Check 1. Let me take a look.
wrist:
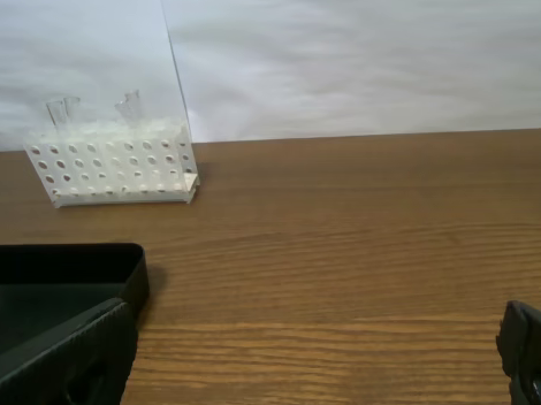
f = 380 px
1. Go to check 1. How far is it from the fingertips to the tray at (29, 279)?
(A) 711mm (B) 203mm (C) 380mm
C
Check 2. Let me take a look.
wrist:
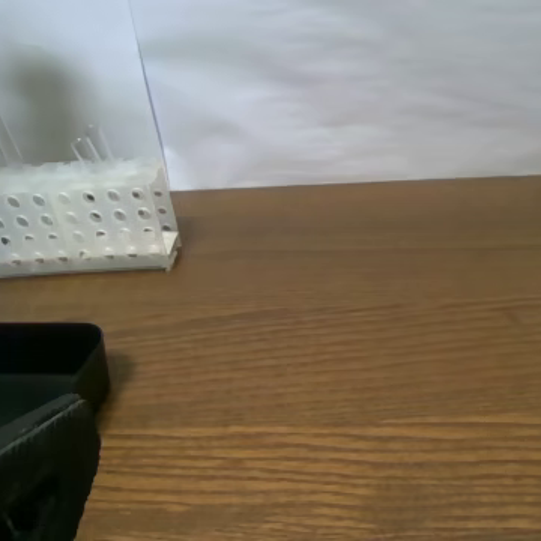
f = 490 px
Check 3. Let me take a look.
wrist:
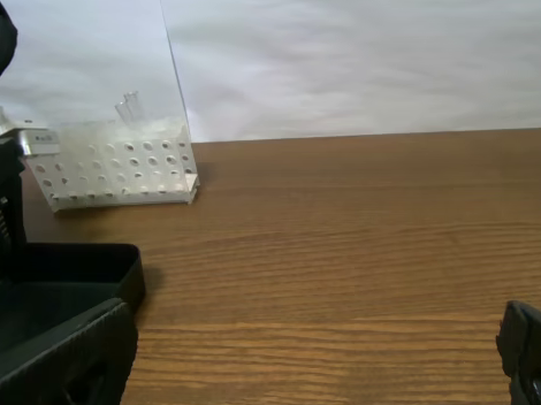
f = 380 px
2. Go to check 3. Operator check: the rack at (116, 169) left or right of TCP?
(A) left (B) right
A
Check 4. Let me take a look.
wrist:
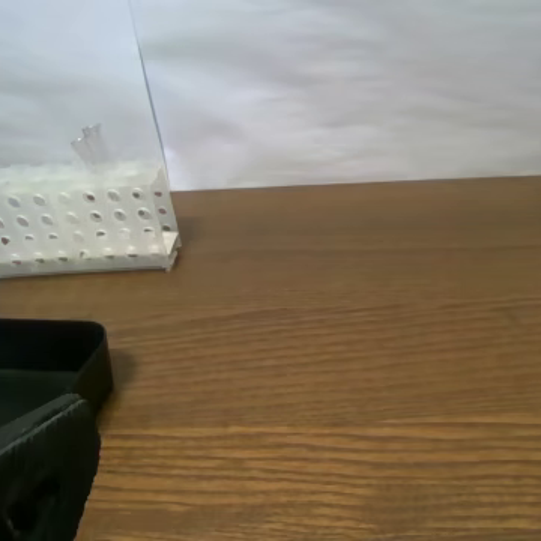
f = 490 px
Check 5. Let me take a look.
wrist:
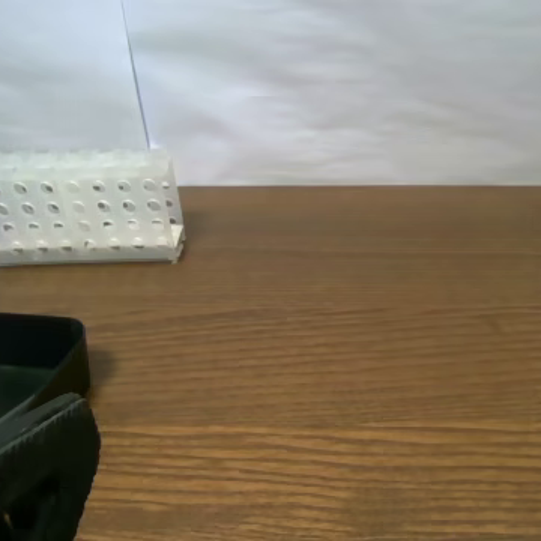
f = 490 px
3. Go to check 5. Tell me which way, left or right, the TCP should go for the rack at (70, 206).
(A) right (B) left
B
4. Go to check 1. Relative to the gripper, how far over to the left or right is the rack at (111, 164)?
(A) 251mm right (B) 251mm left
B
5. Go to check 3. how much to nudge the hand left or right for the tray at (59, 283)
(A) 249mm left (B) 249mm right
A
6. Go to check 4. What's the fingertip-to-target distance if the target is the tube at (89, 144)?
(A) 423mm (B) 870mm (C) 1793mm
A
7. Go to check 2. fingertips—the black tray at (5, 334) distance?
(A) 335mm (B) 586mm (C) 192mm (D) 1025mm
A
